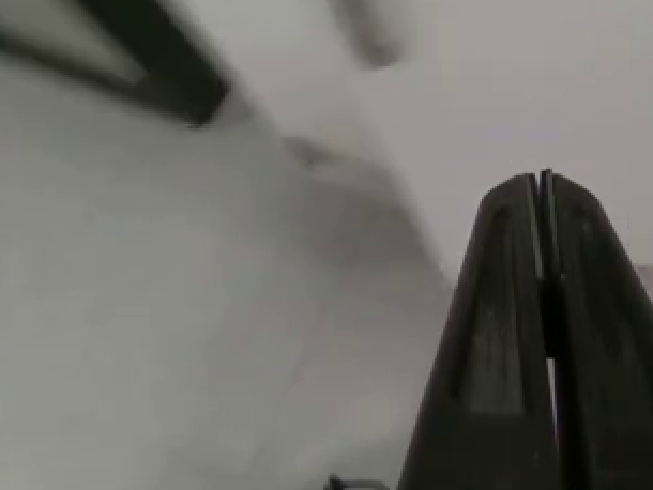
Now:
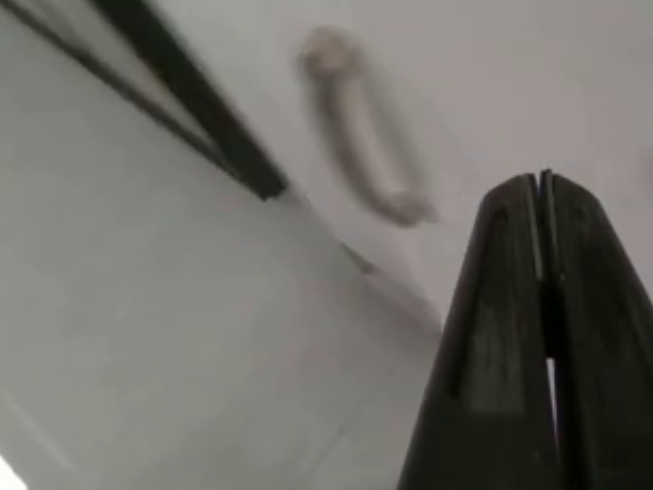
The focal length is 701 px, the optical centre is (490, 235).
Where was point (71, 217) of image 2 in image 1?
[9, 190]
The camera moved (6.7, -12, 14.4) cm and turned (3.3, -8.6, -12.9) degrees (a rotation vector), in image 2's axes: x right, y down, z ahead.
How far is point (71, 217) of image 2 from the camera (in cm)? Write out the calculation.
In image 1: (9, 190)
Lens distortion: small
Corrected for the turn = (9, 190) rotated by (-3.3, 8.6, 12.9) degrees = (167, 146)
Shift in x = 167 - 71 = 96 px
Pixels from centre = 167 - 490 = -323 px
Depth = (focal length * move right - pixels from centre * move ahead) / shift = (701 * 6.7 - (-323) * 14.4) / 96 = (4696.7 - (-4651.2)) / 96 = 9347.9 / 96 = 97.4 cm
